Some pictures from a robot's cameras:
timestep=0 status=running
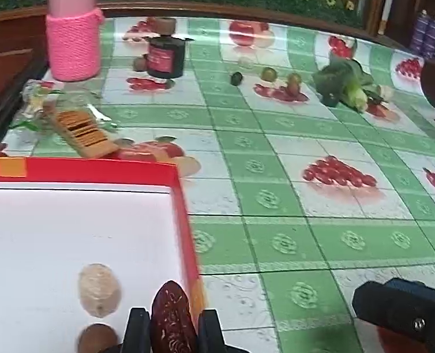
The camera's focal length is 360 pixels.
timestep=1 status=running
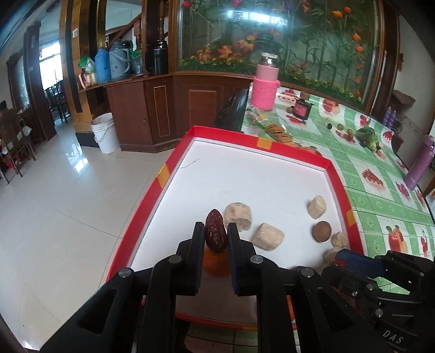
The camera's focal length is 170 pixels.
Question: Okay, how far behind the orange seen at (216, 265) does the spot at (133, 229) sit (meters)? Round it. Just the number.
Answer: 0.02

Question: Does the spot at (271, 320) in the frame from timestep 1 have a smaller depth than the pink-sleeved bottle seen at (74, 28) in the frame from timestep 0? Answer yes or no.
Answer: yes

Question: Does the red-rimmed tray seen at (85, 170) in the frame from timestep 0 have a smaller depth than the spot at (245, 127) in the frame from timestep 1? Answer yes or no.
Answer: yes

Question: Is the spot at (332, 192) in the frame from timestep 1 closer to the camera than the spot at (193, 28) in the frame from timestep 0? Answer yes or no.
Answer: yes

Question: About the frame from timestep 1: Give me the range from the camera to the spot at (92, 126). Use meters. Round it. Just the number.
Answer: 1.29

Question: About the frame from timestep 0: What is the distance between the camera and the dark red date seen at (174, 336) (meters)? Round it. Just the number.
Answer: 0.11

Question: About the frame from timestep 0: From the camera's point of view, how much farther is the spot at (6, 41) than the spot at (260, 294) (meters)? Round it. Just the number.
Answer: 0.86

